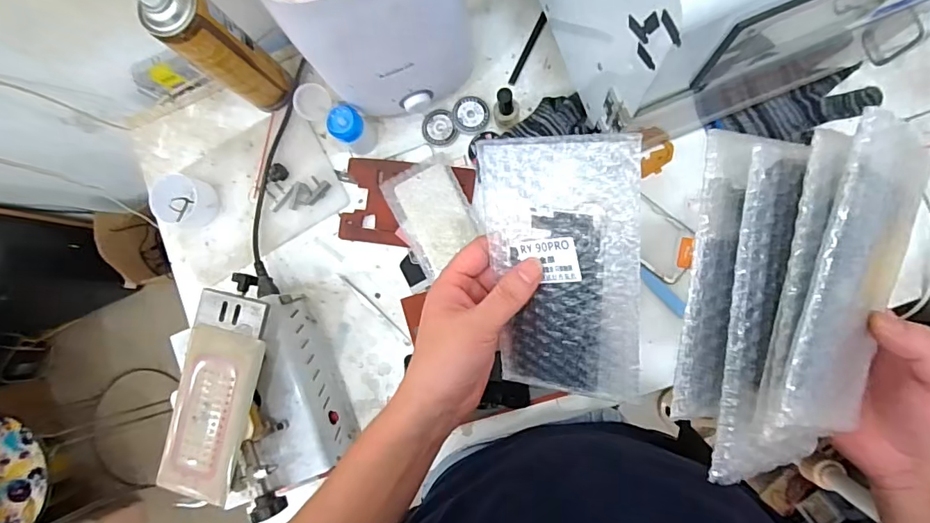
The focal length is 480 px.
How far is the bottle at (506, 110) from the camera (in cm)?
57.4
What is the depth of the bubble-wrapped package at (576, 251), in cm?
31.6
